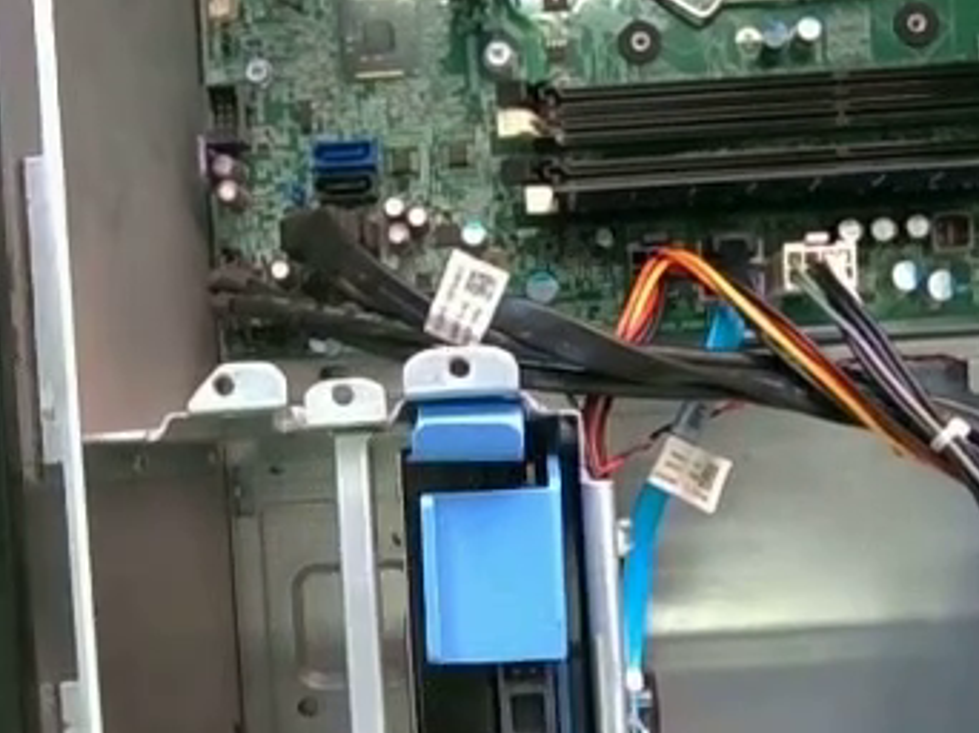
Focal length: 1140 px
Q1. The blue plastic end bracket at <493, 545> width?
A1. Measured across, the blue plastic end bracket at <493, 545> comes to 2.1 cm.

Q2. Camera distance of the blue plastic end bracket at <493, 545>?
A2. Along the camera's viewing axis, the blue plastic end bracket at <493, 545> is 17.3 cm out.

Q3. What's the z-distance of the motherboard at <551, 15> from the camera?
A3. The picture puts the motherboard at <551, 15> at a depth of 31.0 cm.

